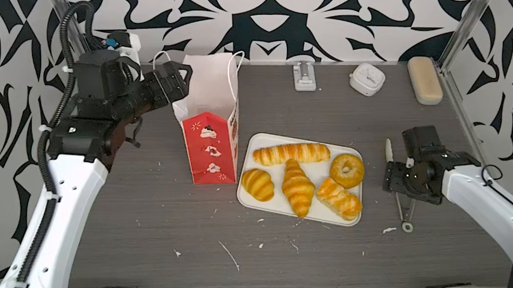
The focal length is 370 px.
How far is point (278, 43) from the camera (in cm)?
121.3
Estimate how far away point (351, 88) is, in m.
1.162
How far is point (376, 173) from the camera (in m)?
0.974
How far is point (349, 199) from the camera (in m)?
0.888
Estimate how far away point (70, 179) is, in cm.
45.8
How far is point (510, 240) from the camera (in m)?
0.482
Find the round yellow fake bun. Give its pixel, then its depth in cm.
(259, 184), 90.8 cm
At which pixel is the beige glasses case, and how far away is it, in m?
(426, 86), 1.125 m
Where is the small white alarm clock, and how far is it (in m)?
(366, 78), 1.153 m
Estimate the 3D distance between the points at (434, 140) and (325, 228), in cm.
33.6
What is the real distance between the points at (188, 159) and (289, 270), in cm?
33.6
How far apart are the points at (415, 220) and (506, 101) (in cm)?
41.3
